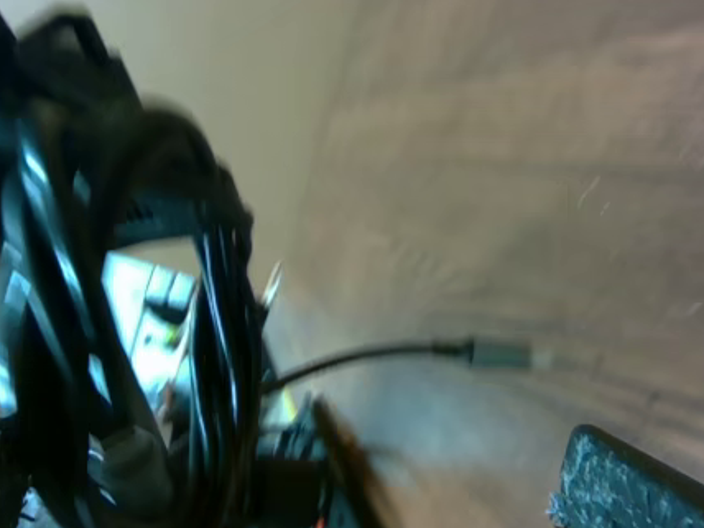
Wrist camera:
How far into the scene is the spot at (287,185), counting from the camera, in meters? about 0.995 meters
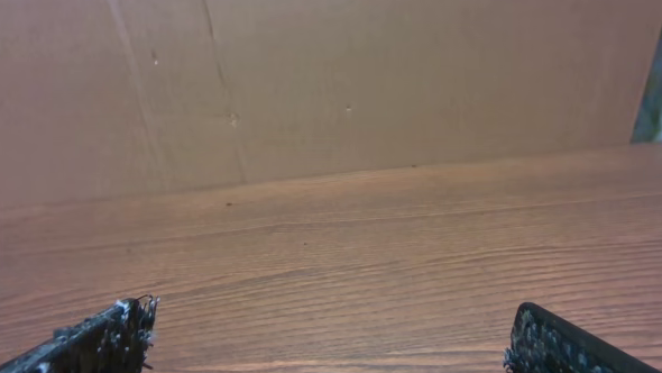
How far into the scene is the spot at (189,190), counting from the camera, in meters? about 0.658 meters
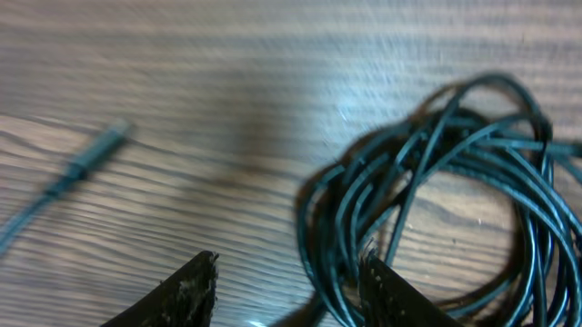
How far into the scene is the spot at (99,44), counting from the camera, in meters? about 0.135 meters
